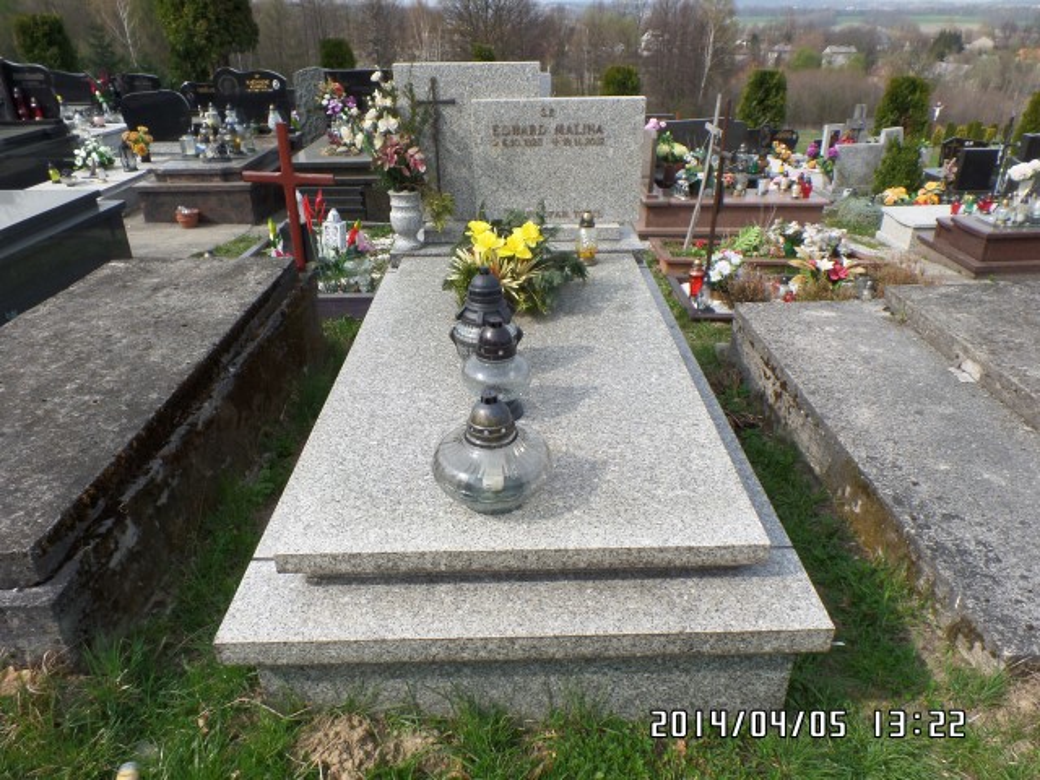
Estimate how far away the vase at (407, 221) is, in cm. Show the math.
Opposite edges: (404, 190), (409, 251)
True size ~ 25.6 cm
Size in the image = sqrt((409 - 404)**2 + (251 - 190)**2) = 61 px
Focal length ~ 690 px
Distance from the camera = focal length * true size / size in the image = 690 * 25.6 / 61 = 289.6 cm
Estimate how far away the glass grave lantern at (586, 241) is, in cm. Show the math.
Opposite edges: (587, 210), (587, 264)
True size ~ 20.8 cm
Size in the image = 264 - 210 = 54 px
Distance from the camera = focal length * true size / size in the image = 690 * 20.8 / 54 = 265.8 cm
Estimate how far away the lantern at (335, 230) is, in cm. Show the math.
Opposite edges: (333, 208), (331, 258)
True size ~ 27.5 cm
Size in the image = sqrt((333 - 331)**2 + (258 - 208)**2) = 50 px
Distance from the camera = focal length * true size / size in the image = 690 * 27.5 / 50 = 379.5 cm
